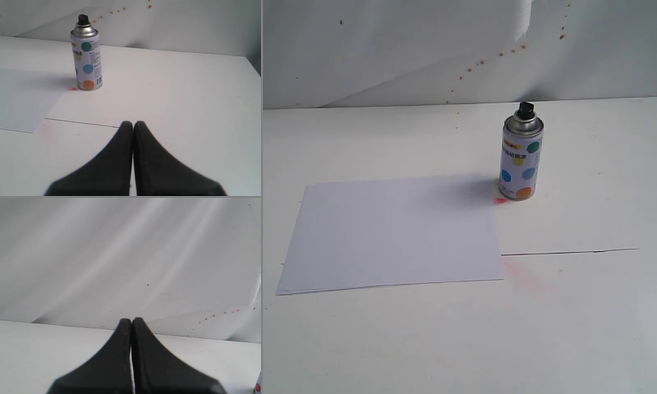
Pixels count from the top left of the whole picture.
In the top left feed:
the paper seen at x=25, y=98 camera range (cm): 45.1
the spray can seen at x=86, y=61 length (cm): 16.9
the spray can seen at x=86, y=61_width (cm): 5.8
estimated depth of the spray can seen at x=86, y=61 (cm): 44.1
